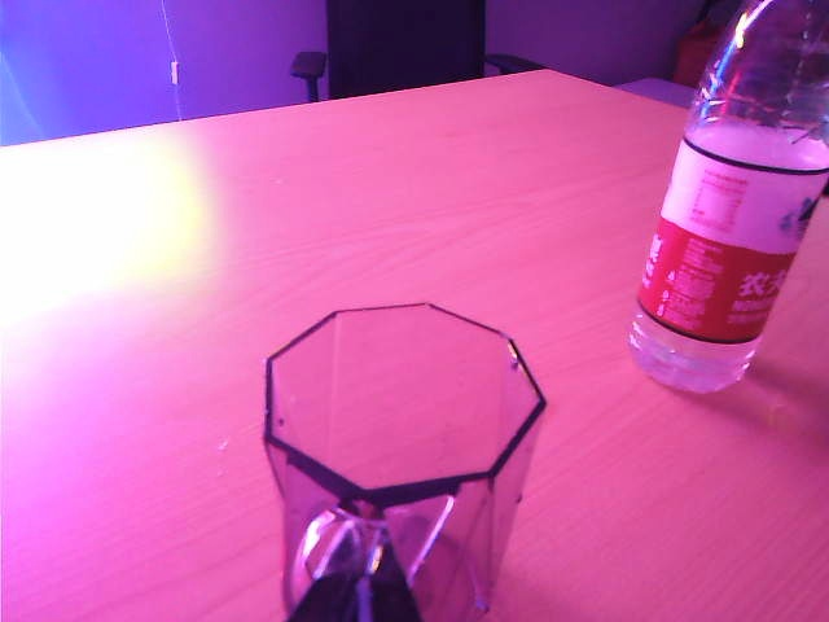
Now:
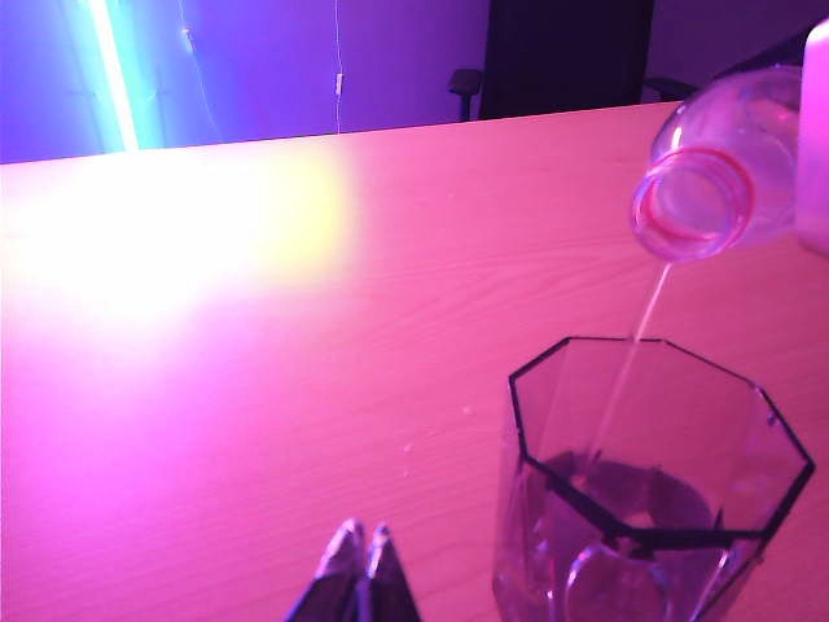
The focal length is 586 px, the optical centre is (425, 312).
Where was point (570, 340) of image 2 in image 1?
[338, 314]
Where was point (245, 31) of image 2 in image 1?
[60, 19]
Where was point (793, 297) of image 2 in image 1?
[599, 252]
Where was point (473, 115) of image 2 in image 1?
[322, 95]
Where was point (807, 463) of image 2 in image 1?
[540, 401]
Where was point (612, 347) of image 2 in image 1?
[381, 316]
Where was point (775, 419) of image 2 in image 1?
[518, 364]
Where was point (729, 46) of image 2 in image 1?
[562, 22]
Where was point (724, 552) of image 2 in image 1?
[450, 498]
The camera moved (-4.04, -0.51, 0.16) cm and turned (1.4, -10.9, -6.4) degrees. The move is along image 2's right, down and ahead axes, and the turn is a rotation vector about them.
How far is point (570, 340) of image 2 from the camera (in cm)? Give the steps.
Match in image 1: (338, 314)
Lens distortion: small
Without the rotation = (338, 314) rotated by (-1.4, 10.9, 6.4) degrees = (449, 325)
Disparity in x = 449 - 570 = -121 px
Pixels from centre = 449 - 425 = 24 px
Depth = (focal length · move right - pixels from centre · move ahead) / disparity = (586 · (-4.04) - 24 · 0.16) / (-121) = (-2367.44 - 3.84) / (-121) = -2371.28 / (-121) = 19.6 cm
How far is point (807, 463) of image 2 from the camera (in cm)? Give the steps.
Match in image 1: (540, 401)
Lens distortion: small
Without the rotation = (540, 401) rotated by (-1.4, 10.9, 6.4) degrees = (650, 441)
Disparity in x = 650 - 807 = -157 px
Pixels from centre = 650 - 425 = 225 px
Depth = (focal length · move right - pixels from centre · move ahead) / disparity = (586 · (-4.04) - 225 · 0.16) / (-157) = (-2367.44 - 36) / (-157) = -2403.44 / (-157) = 15.3 cm
